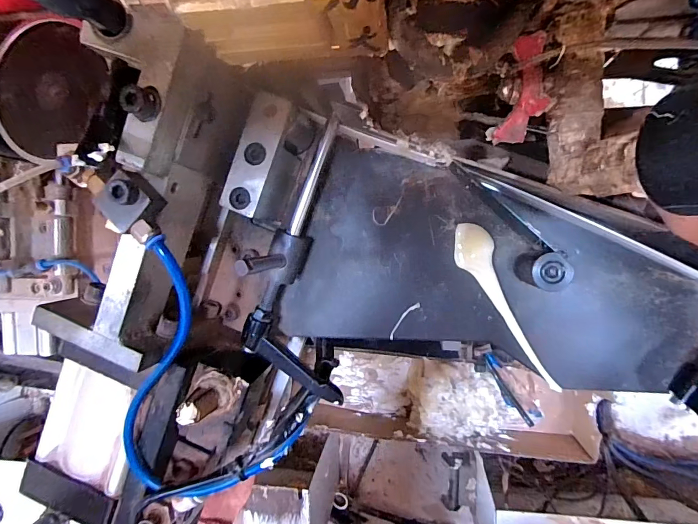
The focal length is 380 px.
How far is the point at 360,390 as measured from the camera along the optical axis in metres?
0.59

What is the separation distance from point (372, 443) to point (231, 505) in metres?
0.27

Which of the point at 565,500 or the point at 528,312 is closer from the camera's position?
the point at 528,312

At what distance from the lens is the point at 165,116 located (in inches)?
7.68

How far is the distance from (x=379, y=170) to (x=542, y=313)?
0.16m

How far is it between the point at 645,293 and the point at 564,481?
1.410ft

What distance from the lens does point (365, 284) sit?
303 millimetres

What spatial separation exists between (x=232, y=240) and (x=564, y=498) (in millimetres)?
595

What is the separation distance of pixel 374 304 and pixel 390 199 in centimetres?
8.2

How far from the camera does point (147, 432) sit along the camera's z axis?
0.847 feet

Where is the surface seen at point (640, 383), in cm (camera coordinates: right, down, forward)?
(20.8, 8.7, 27.4)

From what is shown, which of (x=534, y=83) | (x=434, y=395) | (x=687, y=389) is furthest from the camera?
(x=434, y=395)

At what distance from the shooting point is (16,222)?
409 mm

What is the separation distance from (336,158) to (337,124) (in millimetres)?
31

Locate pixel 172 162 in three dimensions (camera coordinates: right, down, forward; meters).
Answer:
(-0.098, -0.055, 0.214)

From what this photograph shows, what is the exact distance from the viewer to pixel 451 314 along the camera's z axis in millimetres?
296

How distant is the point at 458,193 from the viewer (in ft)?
0.94

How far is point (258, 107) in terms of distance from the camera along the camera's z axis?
245mm

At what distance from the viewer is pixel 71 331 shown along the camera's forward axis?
22.5 cm

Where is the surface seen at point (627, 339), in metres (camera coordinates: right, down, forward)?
(0.200, 0.056, 0.276)

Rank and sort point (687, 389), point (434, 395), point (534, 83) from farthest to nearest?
1. point (434, 395)
2. point (687, 389)
3. point (534, 83)

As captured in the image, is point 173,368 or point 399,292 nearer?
point 173,368

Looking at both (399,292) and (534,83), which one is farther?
(399,292)
